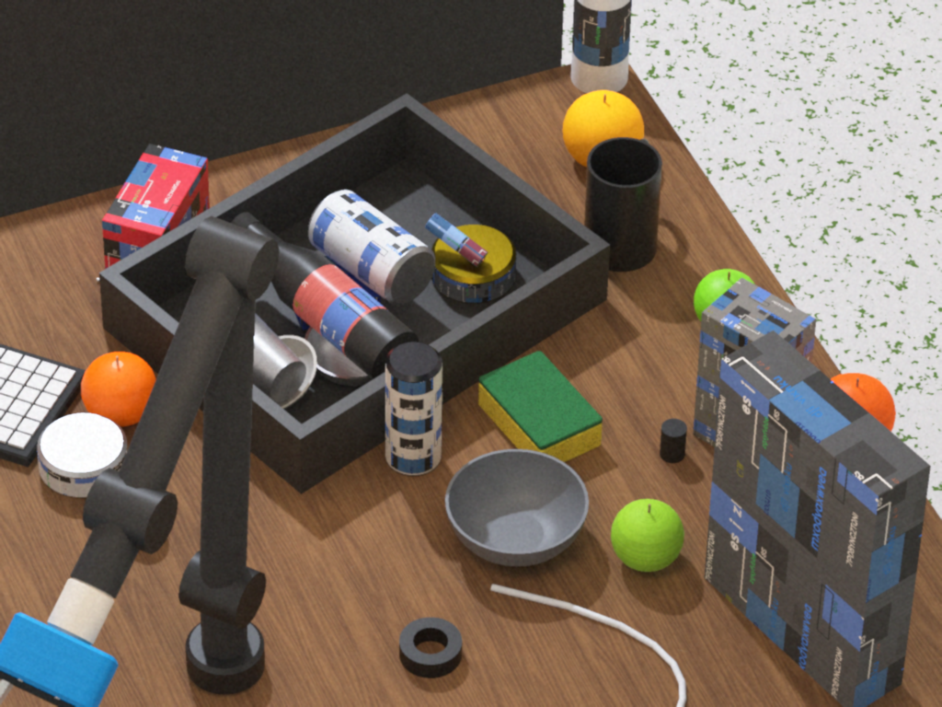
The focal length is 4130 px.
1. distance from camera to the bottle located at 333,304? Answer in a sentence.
The scene depth at the bottle located at 333,304 is 13.0 feet.
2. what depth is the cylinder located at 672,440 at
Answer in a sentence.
From the lens, the cylinder located at 672,440 is about 12.9 feet away.
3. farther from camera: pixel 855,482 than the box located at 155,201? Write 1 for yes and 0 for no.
0
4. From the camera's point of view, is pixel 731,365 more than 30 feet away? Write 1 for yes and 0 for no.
0
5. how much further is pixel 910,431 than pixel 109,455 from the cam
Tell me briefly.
Depth-wise, pixel 910,431 exceeds pixel 109,455 by 3.8 feet.
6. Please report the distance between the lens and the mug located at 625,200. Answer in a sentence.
The scene depth at the mug located at 625,200 is 13.3 feet.
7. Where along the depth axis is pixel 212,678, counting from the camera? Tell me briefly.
The camera sees pixel 212,678 at a depth of 12.2 feet.
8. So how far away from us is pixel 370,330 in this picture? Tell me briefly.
Pixel 370,330 appears at a camera distance of 12.9 feet.
